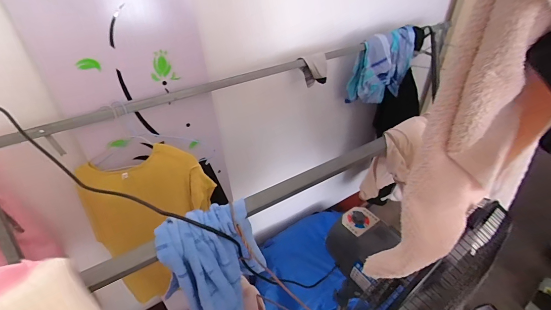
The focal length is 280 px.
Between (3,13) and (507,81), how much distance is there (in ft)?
2.94

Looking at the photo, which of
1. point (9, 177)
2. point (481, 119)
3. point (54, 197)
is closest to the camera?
point (481, 119)

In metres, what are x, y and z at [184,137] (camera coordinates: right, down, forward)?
(-0.294, -0.055, 0.896)

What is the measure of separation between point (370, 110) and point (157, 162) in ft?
3.42

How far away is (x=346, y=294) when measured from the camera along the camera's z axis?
0.72 meters

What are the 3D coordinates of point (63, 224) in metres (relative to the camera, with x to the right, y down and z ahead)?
(-0.690, 0.224, 0.902)

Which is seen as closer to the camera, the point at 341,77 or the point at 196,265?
the point at 196,265

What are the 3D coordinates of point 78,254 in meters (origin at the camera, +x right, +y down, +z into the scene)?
(-0.657, 0.332, 0.928)

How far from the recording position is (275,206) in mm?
1585

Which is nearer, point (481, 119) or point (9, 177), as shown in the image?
point (481, 119)

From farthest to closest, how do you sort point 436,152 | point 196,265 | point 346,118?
point 346,118
point 196,265
point 436,152

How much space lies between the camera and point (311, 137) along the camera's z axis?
1354 mm

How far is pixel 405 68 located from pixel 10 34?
4.069 ft

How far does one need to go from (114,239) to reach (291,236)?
78.9 centimetres

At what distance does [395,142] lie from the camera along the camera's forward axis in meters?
0.56

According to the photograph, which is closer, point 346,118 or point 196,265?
point 196,265

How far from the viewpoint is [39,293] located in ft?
0.83

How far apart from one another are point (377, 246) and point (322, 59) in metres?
0.63

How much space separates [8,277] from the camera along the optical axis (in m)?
0.31

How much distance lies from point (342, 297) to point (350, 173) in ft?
2.88

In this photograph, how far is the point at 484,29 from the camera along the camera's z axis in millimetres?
252

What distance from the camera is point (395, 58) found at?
1100mm

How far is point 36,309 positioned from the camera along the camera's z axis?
24.6cm
